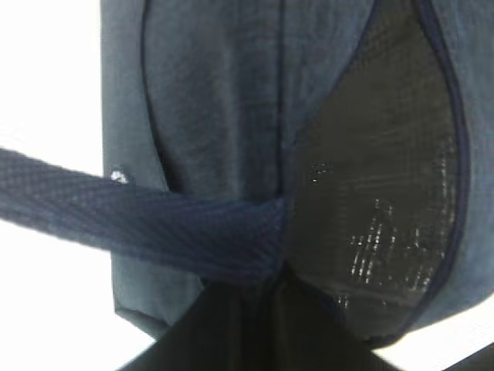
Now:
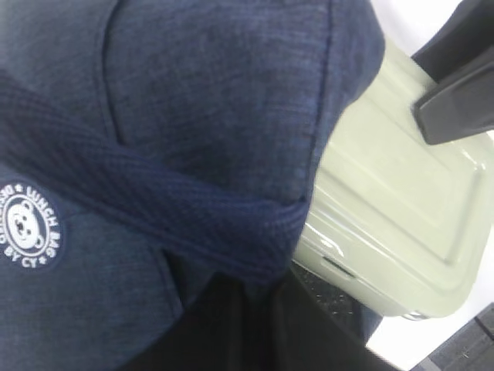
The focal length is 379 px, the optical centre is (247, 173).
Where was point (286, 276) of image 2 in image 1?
on the gripper
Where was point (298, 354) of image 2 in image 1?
on the gripper
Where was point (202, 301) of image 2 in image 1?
on the gripper
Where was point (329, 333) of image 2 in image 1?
on the gripper
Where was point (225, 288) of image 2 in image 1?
on the gripper
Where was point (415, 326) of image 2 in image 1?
out of view
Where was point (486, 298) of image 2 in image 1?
out of view
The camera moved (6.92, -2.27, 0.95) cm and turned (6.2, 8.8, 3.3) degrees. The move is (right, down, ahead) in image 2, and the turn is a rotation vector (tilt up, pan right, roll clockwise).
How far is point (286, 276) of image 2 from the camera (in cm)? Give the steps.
Match in image 1: it moves with the camera, so can't triangulate
Depth ~ 9.7 cm
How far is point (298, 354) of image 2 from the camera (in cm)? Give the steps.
Match in image 1: it moves with the camera, so can't triangulate
Depth ~ 6.5 cm
